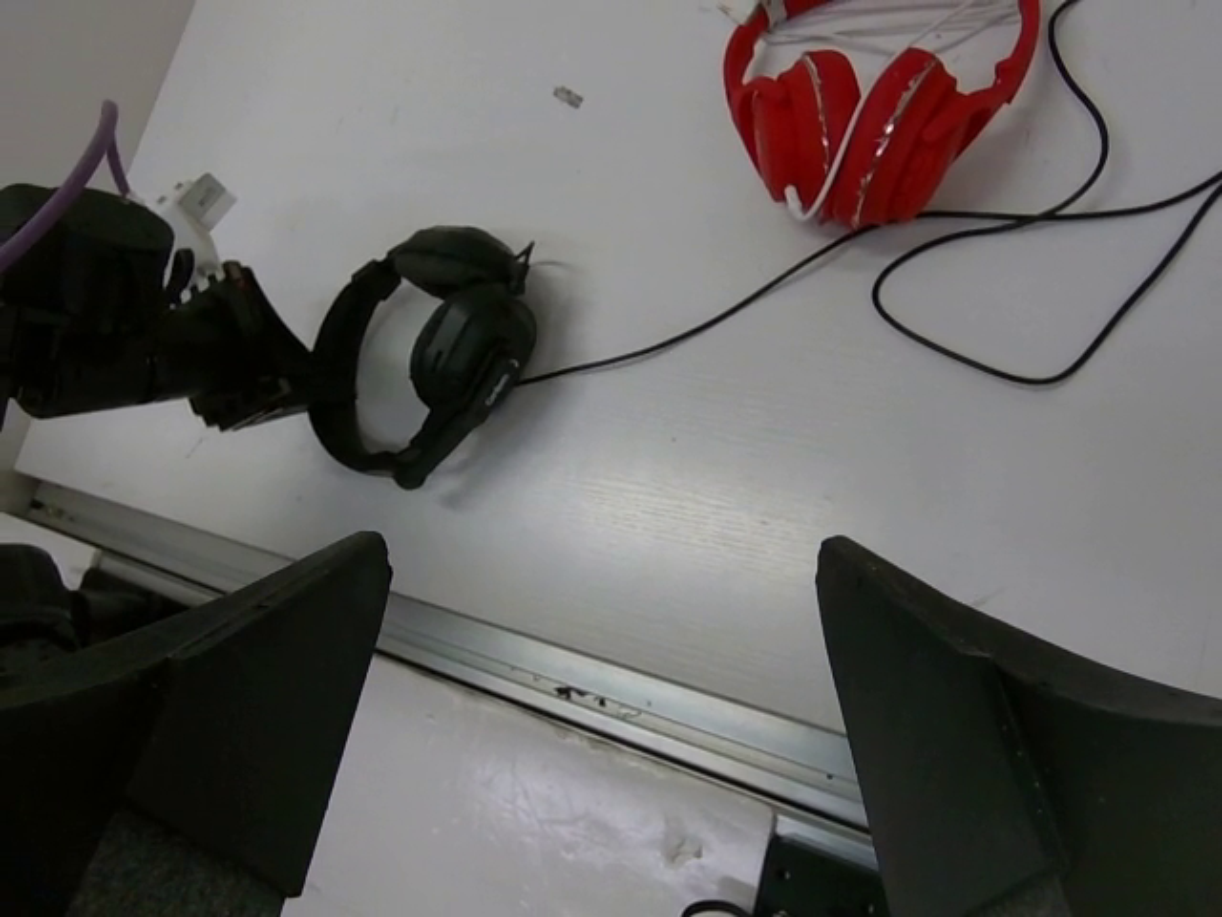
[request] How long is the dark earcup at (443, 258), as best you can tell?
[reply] around 87 mm
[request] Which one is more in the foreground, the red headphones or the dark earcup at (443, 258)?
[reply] Pretty sure it's the red headphones.
